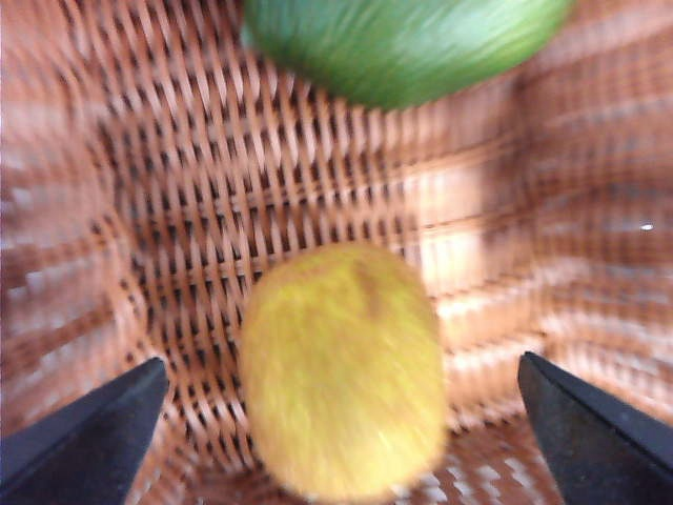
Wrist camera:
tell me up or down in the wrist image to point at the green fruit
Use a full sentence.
In the wrist camera image, pointing straight at the green fruit requires the gripper to move up.

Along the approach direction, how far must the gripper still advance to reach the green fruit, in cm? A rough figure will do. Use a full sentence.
Ignoring sideways offset, the green fruit is ahead of the fingertips along the gripper's axis by 1 cm.

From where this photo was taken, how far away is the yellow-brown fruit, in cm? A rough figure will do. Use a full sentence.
The yellow-brown fruit lies at roughly 11 cm from the camera.

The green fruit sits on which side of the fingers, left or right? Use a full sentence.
From the hand's current position, the green fruit is to the right.

